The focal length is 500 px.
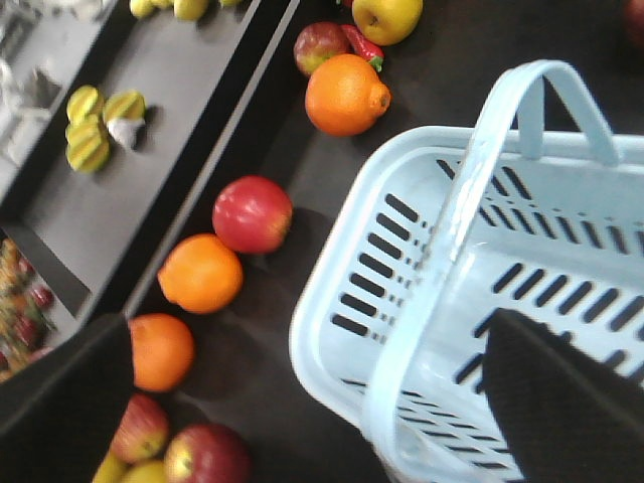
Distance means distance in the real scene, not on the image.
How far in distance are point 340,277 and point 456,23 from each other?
1.201ft

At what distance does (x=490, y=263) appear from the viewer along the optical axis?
0.423m

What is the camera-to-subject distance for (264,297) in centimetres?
59.8

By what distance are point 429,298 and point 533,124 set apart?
0.128 m

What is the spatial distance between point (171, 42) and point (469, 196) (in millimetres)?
1064

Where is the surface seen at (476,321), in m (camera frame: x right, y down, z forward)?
(0.137, 0.082, 0.411)

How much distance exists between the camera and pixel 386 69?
2.001ft

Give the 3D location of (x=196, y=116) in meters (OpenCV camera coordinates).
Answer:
(-0.169, -0.157, 0.739)

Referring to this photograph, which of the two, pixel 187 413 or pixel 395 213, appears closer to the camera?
pixel 395 213

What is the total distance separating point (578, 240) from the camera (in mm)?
365

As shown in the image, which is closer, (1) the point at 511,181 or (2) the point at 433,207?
(1) the point at 511,181

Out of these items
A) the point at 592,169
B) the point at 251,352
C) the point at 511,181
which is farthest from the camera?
the point at 251,352

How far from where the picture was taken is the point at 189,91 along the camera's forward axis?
3.110 feet

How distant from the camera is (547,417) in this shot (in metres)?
0.090

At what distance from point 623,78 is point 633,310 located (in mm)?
194

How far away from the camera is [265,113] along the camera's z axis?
0.680 meters

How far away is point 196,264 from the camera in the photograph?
0.577m

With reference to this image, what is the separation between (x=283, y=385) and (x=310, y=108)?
305mm

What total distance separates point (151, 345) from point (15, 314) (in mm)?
579

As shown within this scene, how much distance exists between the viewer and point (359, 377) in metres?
0.346

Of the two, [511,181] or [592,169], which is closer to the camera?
[592,169]

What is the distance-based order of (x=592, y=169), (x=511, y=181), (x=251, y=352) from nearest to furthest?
(x=592, y=169) → (x=511, y=181) → (x=251, y=352)

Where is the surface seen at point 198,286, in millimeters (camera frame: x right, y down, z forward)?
(-129, 74, 572)
